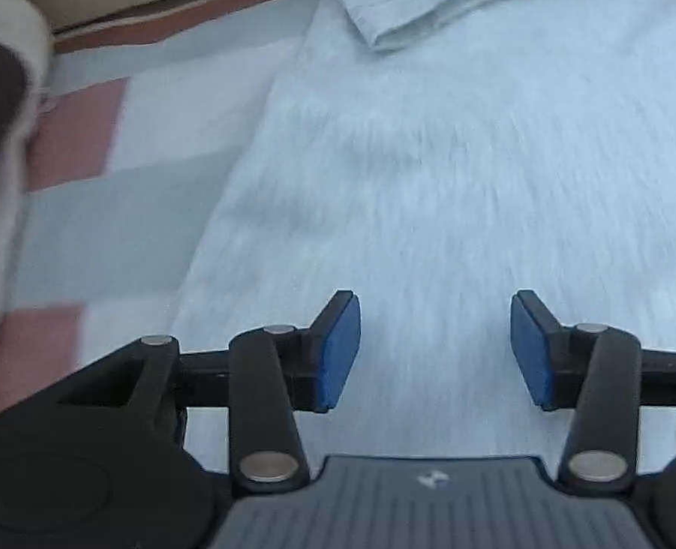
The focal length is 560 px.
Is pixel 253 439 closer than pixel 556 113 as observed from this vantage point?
Yes

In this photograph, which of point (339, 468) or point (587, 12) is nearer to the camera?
point (339, 468)

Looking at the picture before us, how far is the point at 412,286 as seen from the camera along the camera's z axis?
16.5 centimetres

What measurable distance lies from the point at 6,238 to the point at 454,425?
190 millimetres

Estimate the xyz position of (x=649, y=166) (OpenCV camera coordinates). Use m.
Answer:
(0.103, -0.034, 0.164)

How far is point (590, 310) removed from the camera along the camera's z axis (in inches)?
5.87

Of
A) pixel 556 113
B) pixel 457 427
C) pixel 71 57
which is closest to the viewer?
pixel 457 427

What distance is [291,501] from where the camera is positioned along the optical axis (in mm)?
62

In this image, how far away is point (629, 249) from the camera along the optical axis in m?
0.15

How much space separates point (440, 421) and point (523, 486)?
0.09 metres

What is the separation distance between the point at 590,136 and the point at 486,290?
69 mm

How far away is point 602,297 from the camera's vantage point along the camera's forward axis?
0.15m

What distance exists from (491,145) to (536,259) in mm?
45

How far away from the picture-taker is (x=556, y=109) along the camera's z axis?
0.18m

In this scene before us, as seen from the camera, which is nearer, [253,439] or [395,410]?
[253,439]

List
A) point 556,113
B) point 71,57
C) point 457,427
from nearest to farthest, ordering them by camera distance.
point 457,427 → point 556,113 → point 71,57

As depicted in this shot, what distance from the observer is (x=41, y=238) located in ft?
0.69

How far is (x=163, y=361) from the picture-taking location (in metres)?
0.10

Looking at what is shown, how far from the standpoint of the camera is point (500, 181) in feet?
0.57

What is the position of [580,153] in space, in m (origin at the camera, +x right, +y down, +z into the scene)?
(0.081, -0.040, 0.172)

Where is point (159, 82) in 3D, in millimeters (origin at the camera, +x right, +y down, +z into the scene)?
(-85, -85, 240)

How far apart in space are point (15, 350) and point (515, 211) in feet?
0.62

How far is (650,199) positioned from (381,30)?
0.12m
